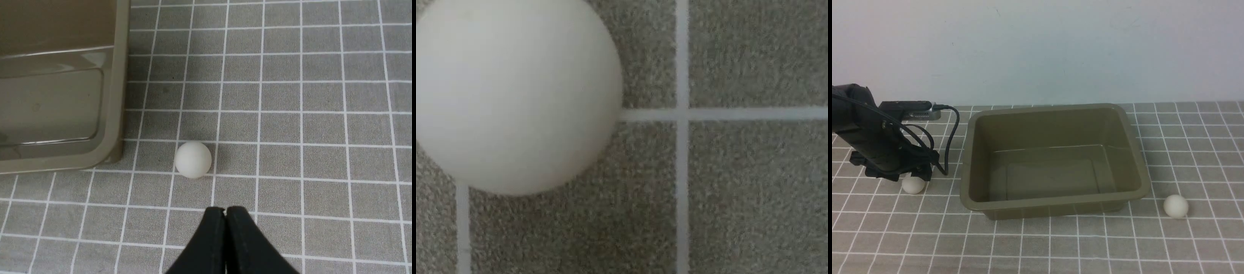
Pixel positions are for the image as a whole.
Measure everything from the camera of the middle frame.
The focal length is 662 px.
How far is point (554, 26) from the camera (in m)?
0.11
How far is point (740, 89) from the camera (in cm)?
14.2
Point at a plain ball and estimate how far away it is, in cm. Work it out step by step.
Pixel: (510, 83)
Opposite edges: (431, 3), (591, 163)
Span in pixels = sqrt((591 - 431)^2 + (163 - 3)^2) = 226 px
Real span ≈ 3.9 cm
Distance = focal length * real span / span in pixels = 662 * 3.9 / 226 = 11.4 cm
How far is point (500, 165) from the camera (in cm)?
11.4
